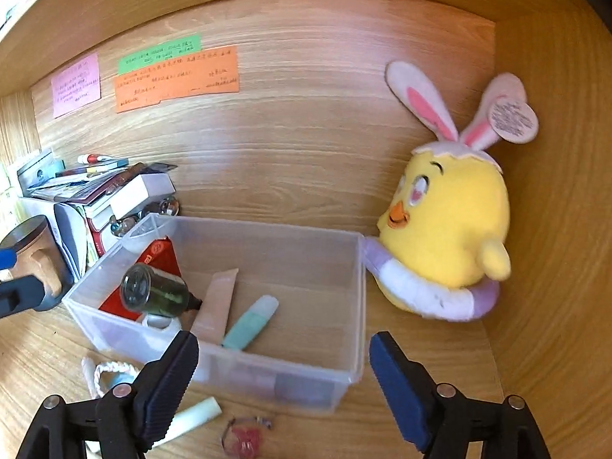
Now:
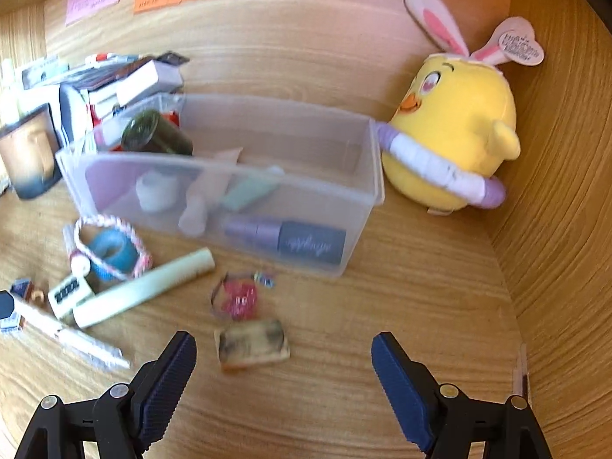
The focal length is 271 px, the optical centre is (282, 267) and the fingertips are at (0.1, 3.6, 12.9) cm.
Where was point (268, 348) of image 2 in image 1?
out of view
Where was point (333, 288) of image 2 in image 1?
[327, 423]
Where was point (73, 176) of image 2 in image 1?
[81, 319]
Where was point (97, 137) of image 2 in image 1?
[98, 278]
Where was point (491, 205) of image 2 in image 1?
[481, 316]
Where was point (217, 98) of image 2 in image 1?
[208, 221]
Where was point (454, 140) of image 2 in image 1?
[444, 259]
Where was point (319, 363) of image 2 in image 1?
out of view
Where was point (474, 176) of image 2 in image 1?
[463, 295]
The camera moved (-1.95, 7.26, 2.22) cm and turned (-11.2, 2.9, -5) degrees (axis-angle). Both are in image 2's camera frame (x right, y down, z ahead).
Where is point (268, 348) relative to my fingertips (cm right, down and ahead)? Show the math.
Match in image 1: out of view, so can't triangulate
Depth by eye ≈ 14.2 cm
Right of the camera ≈ -0.8 cm
Down from the camera ≈ 4.4 cm
From the fingertips = (right, down, depth) − fingertips = (-0.8, 4.4, 14.2) − (0.1, 3.6, 12.9) = (-0.9, 0.8, 1.3) cm
Between the fingers? maybe
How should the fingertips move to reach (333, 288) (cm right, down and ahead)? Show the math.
Match in image 1: (327, 423)
Lens distortion: too large to triangulate
Depth by eye ≈ 18.5 cm
Right of the camera = (x − centre x) × depth / focal length = (333 − 282) × 18.5 / 271 = 3.5 cm
Down from the camera = (y − centre y) × depth / focal length = (288 − 267) × 18.5 / 271 = 1.4 cm
From the fingertips = (right, down, depth) − fingertips = (3.5, 1.4, 18.5) − (0.1, 3.6, 12.9) = (3.4, -2.2, 5.6) cm
Between the fingers? no
